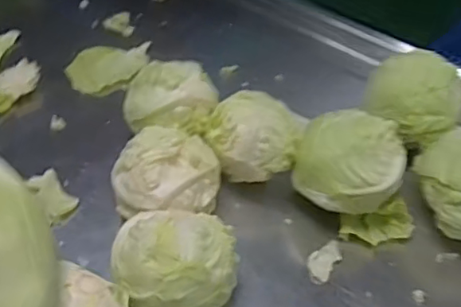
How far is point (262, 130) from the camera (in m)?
0.663
